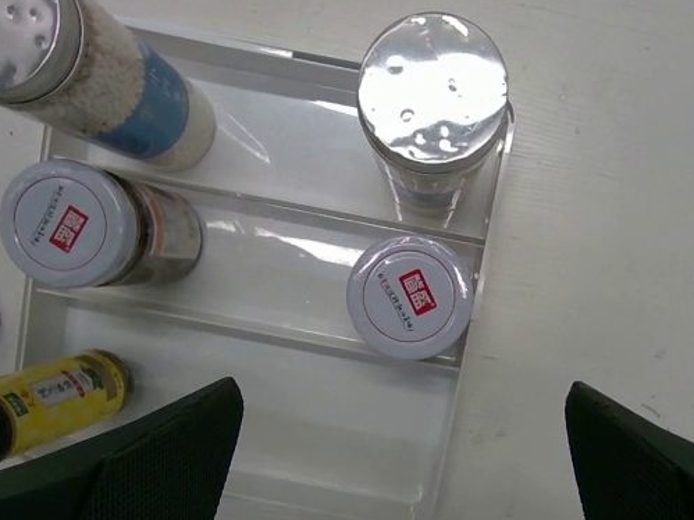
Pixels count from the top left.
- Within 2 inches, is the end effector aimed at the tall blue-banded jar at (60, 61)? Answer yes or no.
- no
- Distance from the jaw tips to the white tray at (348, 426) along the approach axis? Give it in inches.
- about 4.0 inches
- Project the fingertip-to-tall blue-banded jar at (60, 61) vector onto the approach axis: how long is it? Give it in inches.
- about 4.9 inches
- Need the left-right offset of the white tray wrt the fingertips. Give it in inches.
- left 1.8 inches
